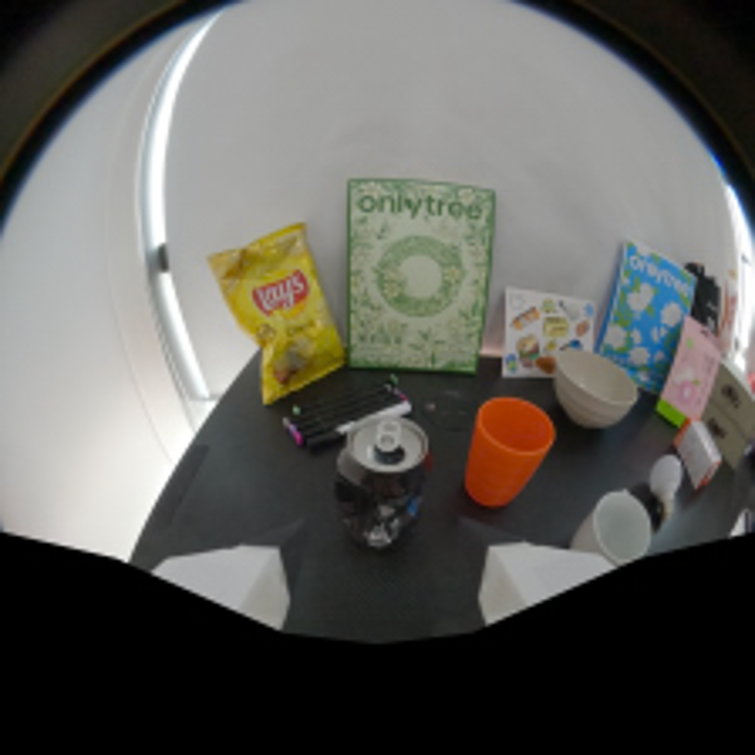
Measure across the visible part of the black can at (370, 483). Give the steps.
Physical size ≈ 5.9 cm
Edge pixels: (335, 483), (423, 483)
Size in pixels = 423 - 335 = 88 px
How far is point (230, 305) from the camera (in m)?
0.332
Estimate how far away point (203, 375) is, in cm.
57.8
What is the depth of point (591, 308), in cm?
43.4
